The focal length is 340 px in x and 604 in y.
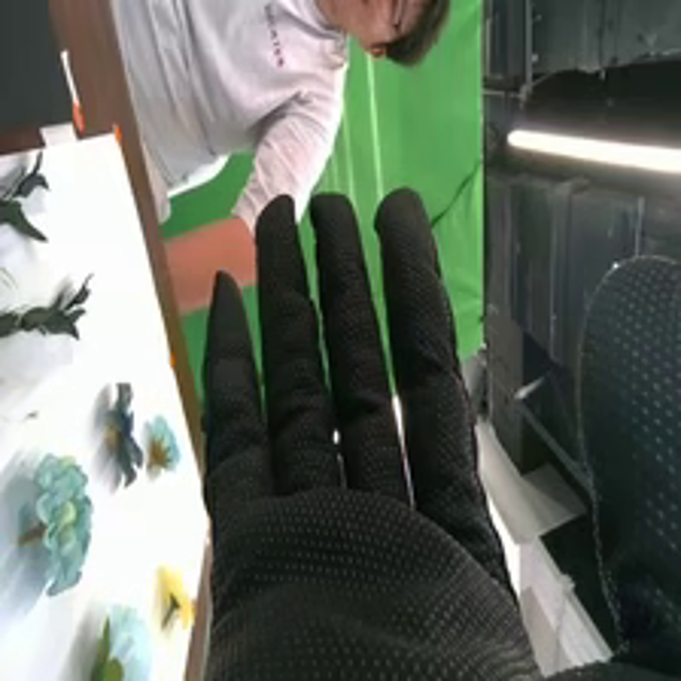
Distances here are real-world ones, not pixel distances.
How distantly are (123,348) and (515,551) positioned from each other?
2805 millimetres

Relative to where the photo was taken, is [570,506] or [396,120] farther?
[570,506]

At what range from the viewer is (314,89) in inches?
27.10

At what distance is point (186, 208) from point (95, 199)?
89.6 cm

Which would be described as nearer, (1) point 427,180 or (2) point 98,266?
(2) point 98,266

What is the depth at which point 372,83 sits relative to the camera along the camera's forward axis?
1172 millimetres

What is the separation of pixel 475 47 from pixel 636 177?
87.9 centimetres

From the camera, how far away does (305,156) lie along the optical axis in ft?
2.26

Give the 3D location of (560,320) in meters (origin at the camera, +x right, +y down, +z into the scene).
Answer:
(1.210, -0.053, 1.903)

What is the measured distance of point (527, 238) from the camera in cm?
204.5

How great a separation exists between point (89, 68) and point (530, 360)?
274.1 centimetres

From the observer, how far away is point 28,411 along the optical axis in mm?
202

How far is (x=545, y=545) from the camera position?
2.42m

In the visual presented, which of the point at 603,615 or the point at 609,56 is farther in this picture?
the point at 603,615

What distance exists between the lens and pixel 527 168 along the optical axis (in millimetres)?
2008

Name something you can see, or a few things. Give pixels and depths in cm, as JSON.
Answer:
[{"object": "small blue flower", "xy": [162, 445], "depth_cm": 33.4}, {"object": "yellow flower", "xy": [174, 597], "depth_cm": 32.2}]

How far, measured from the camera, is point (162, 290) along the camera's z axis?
1.349 feet

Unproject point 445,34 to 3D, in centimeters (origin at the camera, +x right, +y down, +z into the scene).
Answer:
(34.7, -58.2, 116.7)
